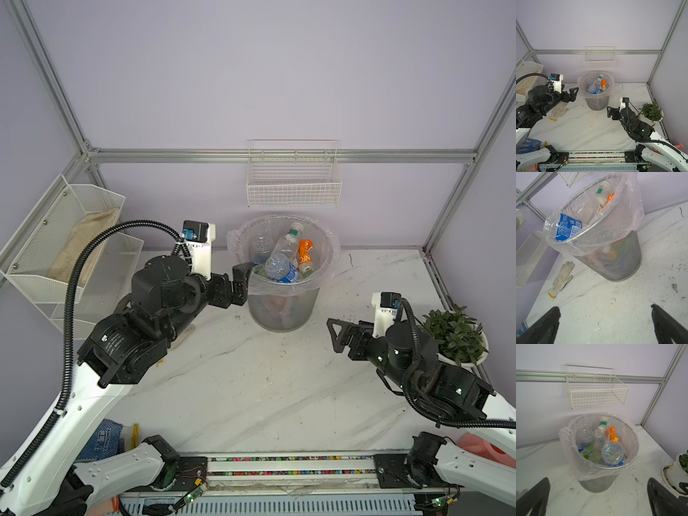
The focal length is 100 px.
Prompt: When you look at this picture and think about how far things are from the camera, which would you say is nearer, the spot at pixel (642, 251) or the spot at pixel (682, 319)?
Response: the spot at pixel (682, 319)

Prompt: Distance of the spot at pixel (687, 319) from the lens, in centimetres?
Response: 25.2 cm

Prompt: The bin seen at (624, 267) — depth, in centimetres?
Response: 33.0 cm

Prompt: What's the distance to the spot at pixel (581, 208) from the camera position, in centimetres?
Response: 38.5 cm

Prompt: What's the depth of the spot at pixel (672, 191) in this frame, in centimetres?
Response: 44.7 cm

Prompt: depth from camera for the spot at pixel (603, 198)
Use centimetres.
Response: 29.9 cm

Prompt: Depth to the spot at pixel (659, 198), please. Use centimetres.
Response: 48.4 cm

